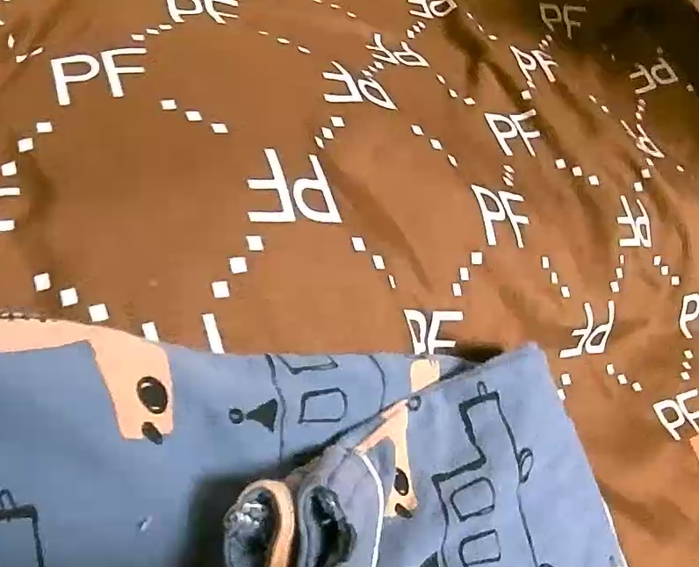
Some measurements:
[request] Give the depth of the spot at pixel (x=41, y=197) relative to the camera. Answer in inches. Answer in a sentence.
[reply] That's 6.8 inches.
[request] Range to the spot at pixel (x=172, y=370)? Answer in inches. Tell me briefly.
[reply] 6.3 inches, roughly.
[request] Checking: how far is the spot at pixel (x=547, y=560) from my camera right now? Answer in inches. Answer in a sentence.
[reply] It's about 7.7 inches away.
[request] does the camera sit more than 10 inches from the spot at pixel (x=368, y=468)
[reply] no
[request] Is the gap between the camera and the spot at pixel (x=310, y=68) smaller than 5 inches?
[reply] no
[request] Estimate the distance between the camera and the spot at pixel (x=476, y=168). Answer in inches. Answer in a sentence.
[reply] I'd say 10.8 inches.
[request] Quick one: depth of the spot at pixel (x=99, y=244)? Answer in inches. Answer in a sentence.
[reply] It's about 6.8 inches away.
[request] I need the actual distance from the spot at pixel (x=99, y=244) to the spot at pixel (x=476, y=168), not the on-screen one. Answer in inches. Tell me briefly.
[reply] About 6.5 inches apart.
